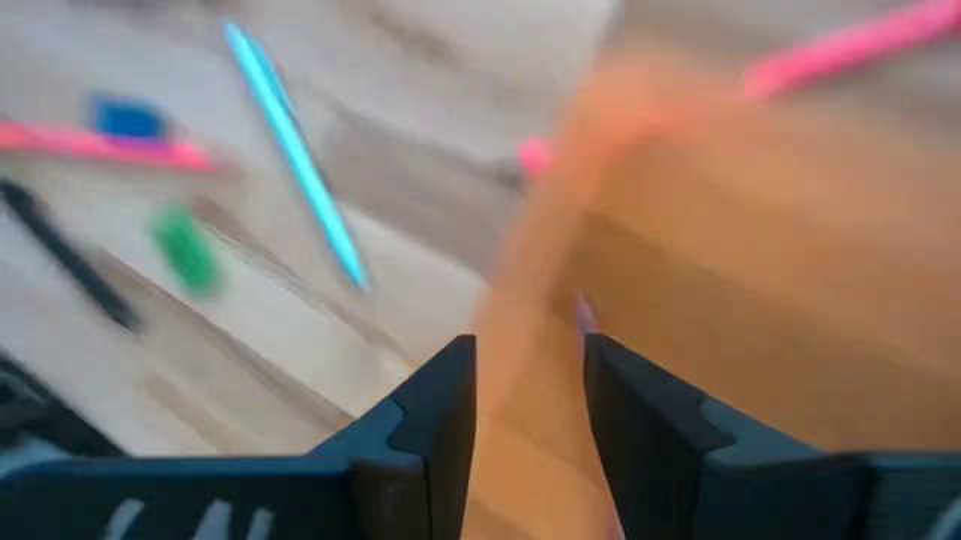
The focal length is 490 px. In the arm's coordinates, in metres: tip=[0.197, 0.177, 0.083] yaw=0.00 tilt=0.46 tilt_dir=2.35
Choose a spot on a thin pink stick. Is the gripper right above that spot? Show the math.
Thin pink stick: pixel (909, 27)
Spot straight below the gripper: (593, 309)
Error right in the picture: about 0.105 m
Error up in the picture: about 0.101 m
Picture right, in the arm's axes = (cos(yaw), sin(yaw)) = (cos(0.00), sin(0.00)) = (1.000, 0.000)
Picture up, in the arm's axes = (-sin(yaw), cos(yaw)) = (0.000, 1.000)
Move = error right * picture right + error up * picture up = 0.105 * (1.000, 0.000) + 0.101 * (0.000, 1.000) = (0.105, 0.101) m
New position = tip + move = (0.197, 0.177) + (0.105, 0.101) = (0.302, 0.278) m
Distance to move = sqrt(0.105^2 + 0.101^2) = 0.146 m
Lined up (within 0.02 m)? 0.146 >= 0.02, so no
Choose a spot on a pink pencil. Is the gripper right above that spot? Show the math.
Pink pencil: pixel (27, 140)
Spot straight below the gripper: (593, 309)
Error right in the picture: about -0.327 m
Error up in the picture: about 0.089 m
Picture right, in the arm's axes = (cos(yaw), sin(yaw)) = (cos(0.00), sin(0.00)) = (1.000, 0.000)
Picture up, in the arm's axes = (-sin(yaw), cos(yaw)) = (0.000, 1.000)
Move = error right * picture right + error up * picture up = -0.327 * (1.000, 0.000) + 0.089 * (0.000, 1.000) = (-0.327, 0.089) m
New position = tip + move = (0.197, 0.177) + (-0.327, 0.089) = (-0.130, 0.266) m
Distance to move = sqrt((-0.327)^2 + 0.089^2) = 0.339 m
Lined up (within 0.02 m)? 0.339 >= 0.02, so no
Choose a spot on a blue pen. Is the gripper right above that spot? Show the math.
Blue pen: pixel (248, 53)
Spot straight below the gripper: (593, 309)
Error right in the picture: about -0.170 m
Error up in the picture: about 0.123 m
Picture right, in the arm's axes = (cos(yaw), sin(yaw)) = (cos(0.00), sin(0.00)) = (1.000, 0.000)
Picture up, in the arm's axes = (-sin(yaw), cos(yaw)) = (0.000, 1.000)
Move = error right * picture right + error up * picture up = -0.170 * (1.000, 0.000) + 0.123 * (0.000, 1.000) = (-0.170, 0.123) m
New position = tip + move = (0.197, 0.177) + (-0.170, 0.123) = (0.027, 0.300) m
Distance to move = sqrt((-0.170)^2 + 0.123^2) = 0.210 m
Lined up (within 0.02 m)? 0.210 >= 0.02, so no
